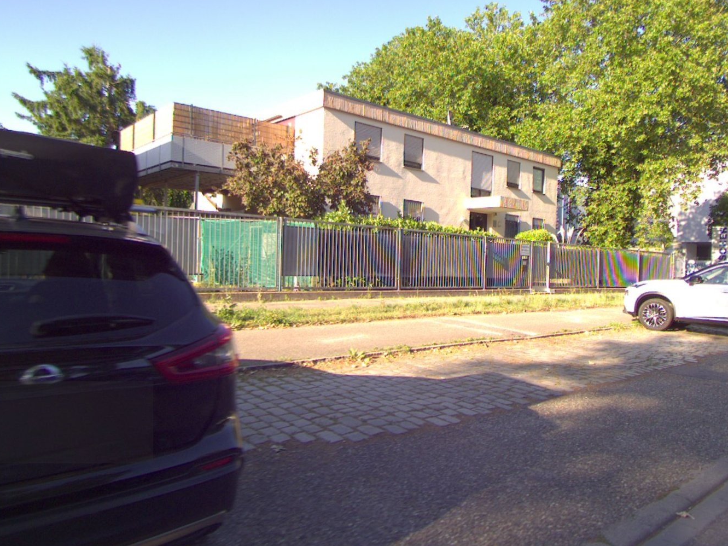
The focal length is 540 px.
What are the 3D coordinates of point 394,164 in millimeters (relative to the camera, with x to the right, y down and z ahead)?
(1311, -4414, 22935)

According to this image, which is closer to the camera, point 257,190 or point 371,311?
point 371,311

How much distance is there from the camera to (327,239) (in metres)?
15.0

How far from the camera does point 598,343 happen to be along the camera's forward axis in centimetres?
987

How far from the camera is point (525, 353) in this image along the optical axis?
841cm

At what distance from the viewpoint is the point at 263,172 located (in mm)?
17763

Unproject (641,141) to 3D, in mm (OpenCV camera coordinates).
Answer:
(15109, -6875, 29242)

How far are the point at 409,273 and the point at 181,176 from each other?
1097 cm

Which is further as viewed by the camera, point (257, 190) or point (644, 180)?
point (644, 180)

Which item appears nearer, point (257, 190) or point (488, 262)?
point (257, 190)

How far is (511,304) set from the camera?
1478cm

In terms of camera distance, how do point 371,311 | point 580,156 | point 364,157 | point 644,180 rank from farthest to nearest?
point 580,156
point 644,180
point 364,157
point 371,311

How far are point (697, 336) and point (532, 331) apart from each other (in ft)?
12.4

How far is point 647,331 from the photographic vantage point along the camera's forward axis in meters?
11.6

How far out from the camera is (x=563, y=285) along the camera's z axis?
75.0 feet

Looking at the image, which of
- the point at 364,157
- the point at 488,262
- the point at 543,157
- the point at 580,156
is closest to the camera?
the point at 364,157

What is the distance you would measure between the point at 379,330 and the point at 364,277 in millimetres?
6518

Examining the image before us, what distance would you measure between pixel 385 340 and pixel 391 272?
8109 millimetres

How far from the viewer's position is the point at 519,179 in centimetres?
2874

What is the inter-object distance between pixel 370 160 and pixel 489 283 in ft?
21.5

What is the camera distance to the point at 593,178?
3221 centimetres

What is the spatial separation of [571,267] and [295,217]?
506 inches

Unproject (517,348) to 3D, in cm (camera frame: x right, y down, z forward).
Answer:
(248, 118, 873)
